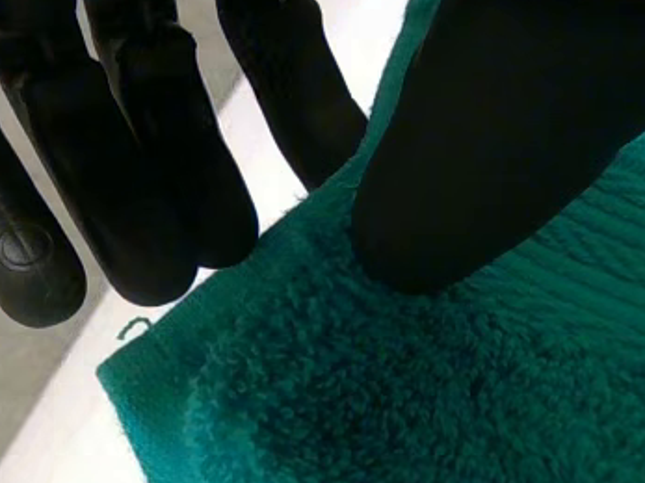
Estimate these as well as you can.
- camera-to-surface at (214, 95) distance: 26 in.
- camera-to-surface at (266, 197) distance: 18 in.
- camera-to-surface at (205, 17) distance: 26 in.
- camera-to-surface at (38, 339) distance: 24 in.
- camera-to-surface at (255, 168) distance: 20 in.
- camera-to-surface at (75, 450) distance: 18 in.
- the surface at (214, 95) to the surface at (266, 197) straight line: 10 in.
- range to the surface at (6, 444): 24 in.
